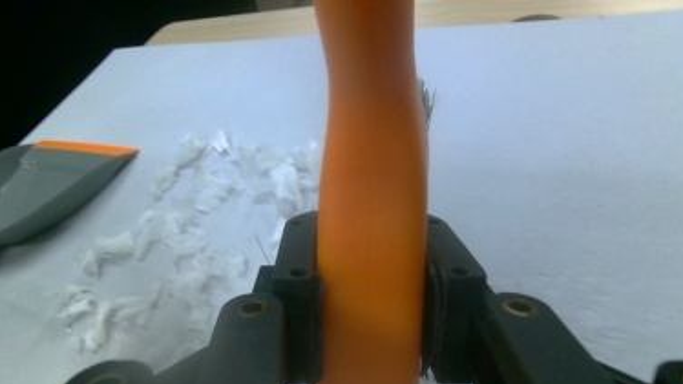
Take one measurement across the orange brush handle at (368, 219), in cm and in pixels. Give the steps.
Real size ≈ 2.2 cm
Opposite edges: (317, 219), (423, 219)
Size in the image = 423 - 317 = 106 px
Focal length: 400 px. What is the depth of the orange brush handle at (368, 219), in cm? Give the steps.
Depth = focal length · real size / size in the image = 400 · 2.2 / 106 = 8.3 cm
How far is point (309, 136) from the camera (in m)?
0.314
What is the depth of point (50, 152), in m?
0.435
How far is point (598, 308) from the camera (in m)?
0.177
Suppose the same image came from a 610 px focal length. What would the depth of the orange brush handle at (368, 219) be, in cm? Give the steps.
Depth = focal length · real size / size in the image = 610 · 2.2 / 106 = 12.7 cm
